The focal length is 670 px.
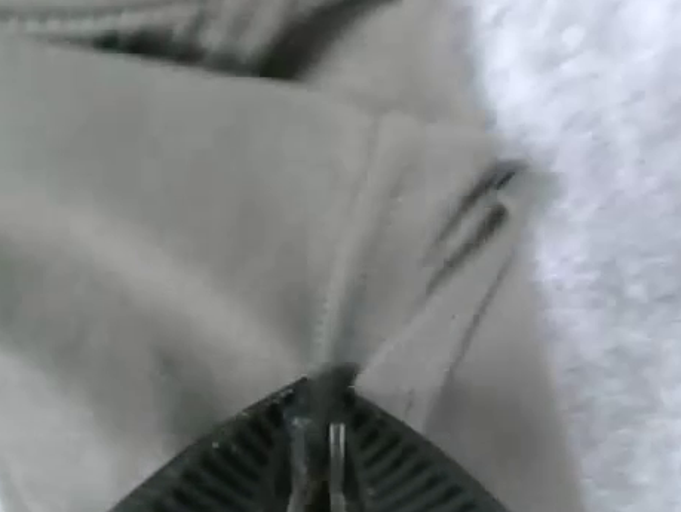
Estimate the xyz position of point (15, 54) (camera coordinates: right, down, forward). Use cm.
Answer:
(-5.5, -3.4, 11.9)

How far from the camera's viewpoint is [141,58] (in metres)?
0.12

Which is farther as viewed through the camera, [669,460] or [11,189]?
[669,460]

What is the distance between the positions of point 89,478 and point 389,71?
9.6 centimetres

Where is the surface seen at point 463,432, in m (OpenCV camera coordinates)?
(0.026, 0.037, 0.137)

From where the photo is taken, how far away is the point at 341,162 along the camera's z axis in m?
0.12

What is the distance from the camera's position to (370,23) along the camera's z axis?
0.403 ft

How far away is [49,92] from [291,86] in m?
0.04

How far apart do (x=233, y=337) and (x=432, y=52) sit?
0.07m

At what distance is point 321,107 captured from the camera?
0.12m

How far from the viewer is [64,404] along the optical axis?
0.13 metres

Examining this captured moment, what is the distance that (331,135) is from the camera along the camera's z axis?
0.12 metres

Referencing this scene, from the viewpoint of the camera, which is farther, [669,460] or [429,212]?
[669,460]

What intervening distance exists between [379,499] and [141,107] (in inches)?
3.07

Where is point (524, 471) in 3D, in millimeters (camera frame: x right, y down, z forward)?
(40, 46, 140)

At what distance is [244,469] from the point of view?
0.10m

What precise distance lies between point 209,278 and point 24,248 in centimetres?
3.3

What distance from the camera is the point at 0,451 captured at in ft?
0.43

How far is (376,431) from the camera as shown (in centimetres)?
11.4

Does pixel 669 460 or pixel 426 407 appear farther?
pixel 669 460

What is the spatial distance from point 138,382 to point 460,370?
6.4 centimetres
